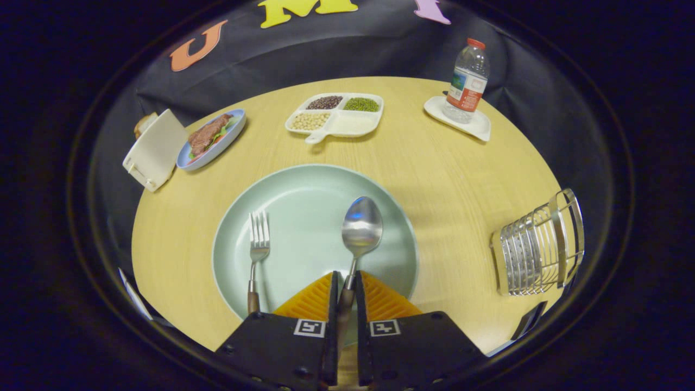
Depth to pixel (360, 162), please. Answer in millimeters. about 222 mm
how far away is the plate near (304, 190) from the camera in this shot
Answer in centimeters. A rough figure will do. about 19 cm
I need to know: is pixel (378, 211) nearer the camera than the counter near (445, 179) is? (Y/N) Y
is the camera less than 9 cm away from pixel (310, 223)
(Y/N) N
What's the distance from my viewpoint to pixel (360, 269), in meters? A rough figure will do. about 0.14 m
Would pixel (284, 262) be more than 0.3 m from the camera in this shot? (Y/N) N
